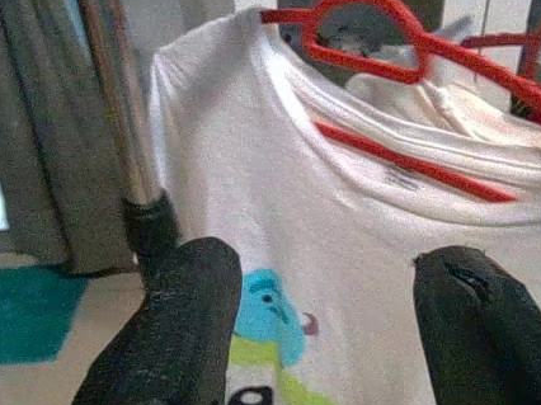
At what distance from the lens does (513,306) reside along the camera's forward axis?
2.80 inches

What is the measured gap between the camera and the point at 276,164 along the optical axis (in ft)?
1.102

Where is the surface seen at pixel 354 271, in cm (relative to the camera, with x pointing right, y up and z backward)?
(5.5, -4.5, -33.1)

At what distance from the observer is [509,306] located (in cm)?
7.1

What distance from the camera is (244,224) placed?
1.233ft

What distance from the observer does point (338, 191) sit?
312mm

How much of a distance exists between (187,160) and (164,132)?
26mm

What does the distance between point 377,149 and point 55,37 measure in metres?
0.848

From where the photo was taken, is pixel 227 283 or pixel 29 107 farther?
pixel 29 107

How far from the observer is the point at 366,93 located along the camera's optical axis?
0.293 meters

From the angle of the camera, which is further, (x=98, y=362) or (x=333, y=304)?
(x=333, y=304)

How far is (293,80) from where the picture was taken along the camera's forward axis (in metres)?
0.302

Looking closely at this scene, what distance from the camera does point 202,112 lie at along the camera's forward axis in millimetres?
357

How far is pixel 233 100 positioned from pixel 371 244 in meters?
0.128

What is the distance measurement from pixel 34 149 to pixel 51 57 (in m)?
0.212

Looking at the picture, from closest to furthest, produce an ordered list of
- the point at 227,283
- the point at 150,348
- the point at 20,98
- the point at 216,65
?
the point at 150,348 → the point at 227,283 → the point at 216,65 → the point at 20,98

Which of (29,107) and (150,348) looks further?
(29,107)

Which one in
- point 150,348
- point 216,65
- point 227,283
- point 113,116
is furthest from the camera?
point 216,65

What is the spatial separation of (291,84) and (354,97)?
4.1 cm

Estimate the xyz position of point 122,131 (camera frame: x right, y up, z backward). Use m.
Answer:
(-0.075, 0.036, -0.266)

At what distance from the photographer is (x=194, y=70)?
0.346m

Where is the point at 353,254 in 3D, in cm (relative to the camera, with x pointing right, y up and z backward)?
(5.3, -3.3, -32.5)

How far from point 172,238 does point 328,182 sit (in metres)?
0.099
